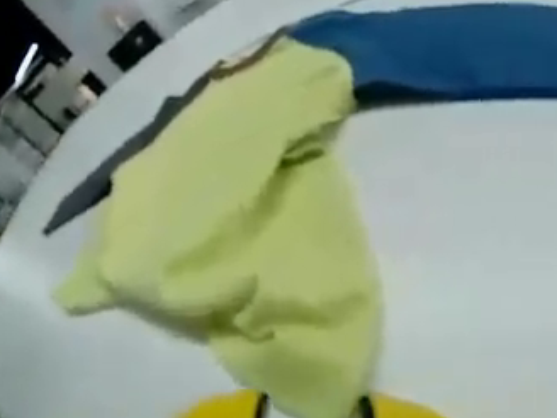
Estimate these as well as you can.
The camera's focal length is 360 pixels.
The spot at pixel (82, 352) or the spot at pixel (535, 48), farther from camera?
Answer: spot at pixel (82, 352)
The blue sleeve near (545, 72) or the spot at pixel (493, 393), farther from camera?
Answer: blue sleeve near (545, 72)
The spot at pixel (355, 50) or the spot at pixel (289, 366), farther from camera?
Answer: spot at pixel (355, 50)
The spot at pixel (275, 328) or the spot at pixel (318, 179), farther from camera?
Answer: spot at pixel (318, 179)
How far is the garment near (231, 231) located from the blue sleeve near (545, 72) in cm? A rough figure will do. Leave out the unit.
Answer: 20
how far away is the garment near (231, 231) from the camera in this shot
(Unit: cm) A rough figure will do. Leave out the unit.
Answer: 19
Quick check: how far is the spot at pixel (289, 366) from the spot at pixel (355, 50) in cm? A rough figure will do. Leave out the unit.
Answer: 24
